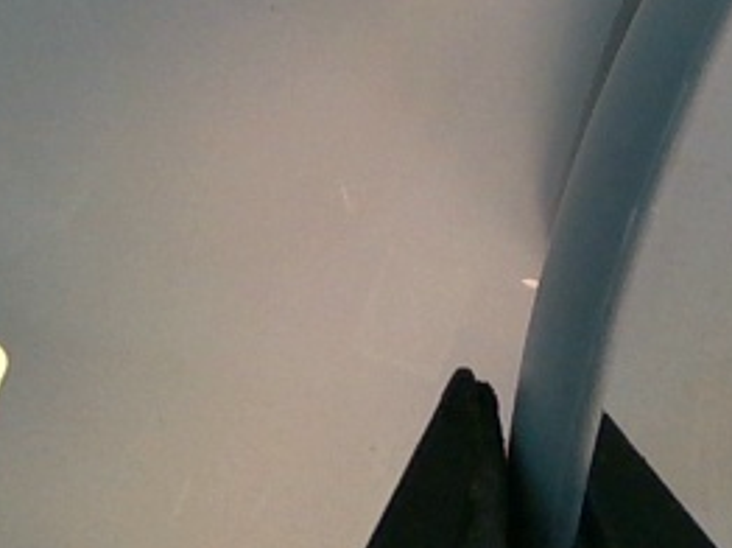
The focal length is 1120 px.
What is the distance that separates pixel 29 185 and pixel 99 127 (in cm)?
3.1

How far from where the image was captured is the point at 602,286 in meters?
0.08

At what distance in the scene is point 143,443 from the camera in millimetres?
412

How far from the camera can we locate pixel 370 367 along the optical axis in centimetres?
46.1

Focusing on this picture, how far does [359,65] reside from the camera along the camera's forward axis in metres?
0.43

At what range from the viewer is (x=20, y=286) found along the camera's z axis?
37.8 cm

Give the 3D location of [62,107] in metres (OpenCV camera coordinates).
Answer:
(-0.101, -0.056, 0.375)

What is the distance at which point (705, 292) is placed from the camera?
12.1 centimetres

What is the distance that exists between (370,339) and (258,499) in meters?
0.08

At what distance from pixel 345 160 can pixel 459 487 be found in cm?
36.1

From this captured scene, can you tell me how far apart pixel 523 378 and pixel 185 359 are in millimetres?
337

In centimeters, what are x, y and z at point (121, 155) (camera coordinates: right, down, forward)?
(-8.4, -4.2, 38.9)

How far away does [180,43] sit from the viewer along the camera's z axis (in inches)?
15.48

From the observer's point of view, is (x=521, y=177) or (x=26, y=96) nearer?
(x=26, y=96)

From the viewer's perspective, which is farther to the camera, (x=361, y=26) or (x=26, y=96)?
(x=361, y=26)

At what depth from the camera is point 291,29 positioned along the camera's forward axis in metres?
0.41

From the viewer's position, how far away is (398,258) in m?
0.46

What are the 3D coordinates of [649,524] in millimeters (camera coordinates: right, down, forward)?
(20, 18, 80)

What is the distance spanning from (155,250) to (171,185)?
24mm

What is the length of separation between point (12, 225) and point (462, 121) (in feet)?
0.62
